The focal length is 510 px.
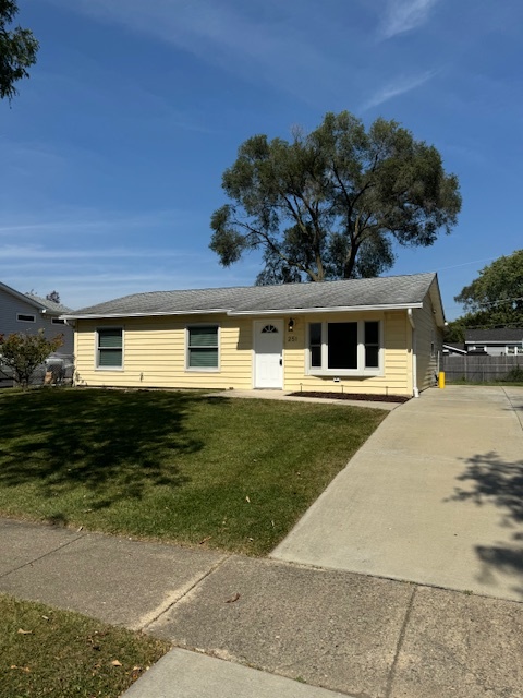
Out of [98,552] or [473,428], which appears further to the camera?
[473,428]

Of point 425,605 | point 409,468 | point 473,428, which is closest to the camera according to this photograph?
point 425,605

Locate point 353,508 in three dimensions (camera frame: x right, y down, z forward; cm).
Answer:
(93, 161, 514)

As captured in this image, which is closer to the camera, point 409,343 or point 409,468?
point 409,468

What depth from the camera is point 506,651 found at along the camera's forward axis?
2.74 meters

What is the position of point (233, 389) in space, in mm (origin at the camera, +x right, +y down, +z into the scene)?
(-843, 1239, 15406)

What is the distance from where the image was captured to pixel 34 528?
186 inches

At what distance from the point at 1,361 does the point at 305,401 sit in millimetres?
10968

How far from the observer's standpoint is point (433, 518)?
15.8 feet

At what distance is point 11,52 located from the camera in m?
8.78

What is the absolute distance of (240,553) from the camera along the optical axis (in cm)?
407

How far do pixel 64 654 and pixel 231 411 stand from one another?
7749 mm

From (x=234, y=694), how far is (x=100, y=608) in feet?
3.81

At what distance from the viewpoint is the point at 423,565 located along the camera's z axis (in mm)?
3840

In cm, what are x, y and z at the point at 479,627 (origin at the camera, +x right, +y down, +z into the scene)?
(128, 164, 299)

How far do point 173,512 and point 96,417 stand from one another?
5.70 meters

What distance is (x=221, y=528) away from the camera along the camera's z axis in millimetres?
4523

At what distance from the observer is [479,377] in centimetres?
2734

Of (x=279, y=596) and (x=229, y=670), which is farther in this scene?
(x=279, y=596)

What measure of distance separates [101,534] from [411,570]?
2.64 m

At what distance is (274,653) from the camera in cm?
276

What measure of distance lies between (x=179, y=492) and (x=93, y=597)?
2.20 metres

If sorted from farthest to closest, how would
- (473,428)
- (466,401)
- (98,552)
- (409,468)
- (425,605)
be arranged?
(466,401) → (473,428) → (409,468) → (98,552) → (425,605)
